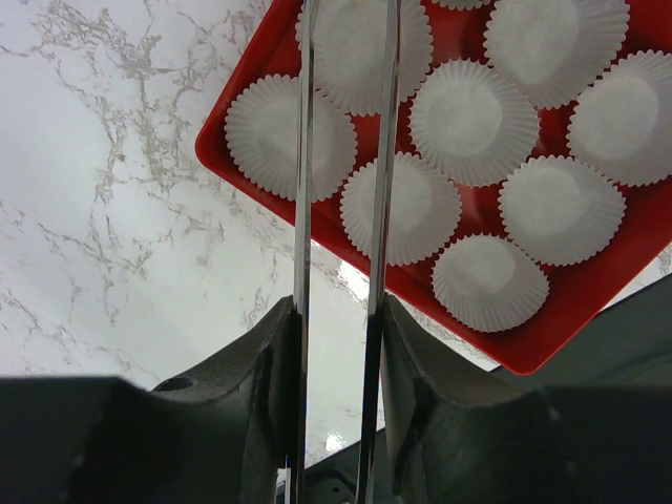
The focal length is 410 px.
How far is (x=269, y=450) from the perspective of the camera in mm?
81

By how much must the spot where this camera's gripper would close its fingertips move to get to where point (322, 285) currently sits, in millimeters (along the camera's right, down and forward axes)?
(-13, 4, 165)

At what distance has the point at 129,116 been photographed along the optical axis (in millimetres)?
275

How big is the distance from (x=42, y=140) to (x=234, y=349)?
0.280 metres

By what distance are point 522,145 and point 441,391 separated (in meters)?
0.219

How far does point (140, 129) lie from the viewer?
27.8 cm

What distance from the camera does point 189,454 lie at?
0.048 m

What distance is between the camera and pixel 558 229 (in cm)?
26.4

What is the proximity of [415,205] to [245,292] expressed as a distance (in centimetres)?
14.7

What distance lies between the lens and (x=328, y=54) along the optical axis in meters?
0.238

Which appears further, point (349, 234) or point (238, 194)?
point (238, 194)

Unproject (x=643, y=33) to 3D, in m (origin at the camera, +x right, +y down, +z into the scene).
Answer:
(0.165, -0.122, 0.224)

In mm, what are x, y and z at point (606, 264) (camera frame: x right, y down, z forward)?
(168, 6, 259)

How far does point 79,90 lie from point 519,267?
0.314 metres

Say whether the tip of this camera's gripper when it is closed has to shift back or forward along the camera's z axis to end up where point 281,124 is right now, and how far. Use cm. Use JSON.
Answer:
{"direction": "forward", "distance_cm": 9.6}

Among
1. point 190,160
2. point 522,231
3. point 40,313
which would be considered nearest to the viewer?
point 522,231

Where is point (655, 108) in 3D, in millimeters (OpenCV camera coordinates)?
(186, -87, 242)

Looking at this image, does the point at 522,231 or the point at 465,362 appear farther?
the point at 522,231

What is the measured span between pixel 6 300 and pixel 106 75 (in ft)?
0.658

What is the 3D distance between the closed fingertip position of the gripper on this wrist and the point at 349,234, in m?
0.122

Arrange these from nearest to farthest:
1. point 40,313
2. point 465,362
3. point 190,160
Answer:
point 465,362, point 190,160, point 40,313

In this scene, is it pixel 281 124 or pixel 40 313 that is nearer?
pixel 281 124

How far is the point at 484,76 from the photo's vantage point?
23.2 centimetres

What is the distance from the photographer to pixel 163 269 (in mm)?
313

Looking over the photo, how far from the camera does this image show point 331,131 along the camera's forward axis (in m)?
0.247

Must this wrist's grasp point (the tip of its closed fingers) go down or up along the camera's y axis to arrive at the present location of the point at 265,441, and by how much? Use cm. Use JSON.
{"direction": "down", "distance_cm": 1.7}

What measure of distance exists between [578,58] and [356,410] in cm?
30.0
